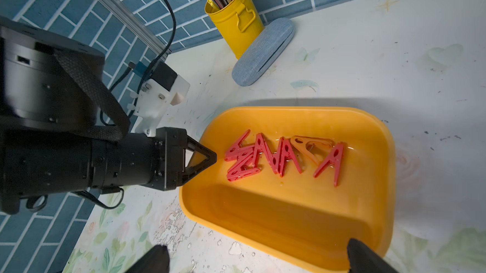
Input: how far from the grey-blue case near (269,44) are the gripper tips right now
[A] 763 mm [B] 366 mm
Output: [B] 366 mm
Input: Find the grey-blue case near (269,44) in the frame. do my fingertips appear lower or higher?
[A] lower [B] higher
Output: [A] lower
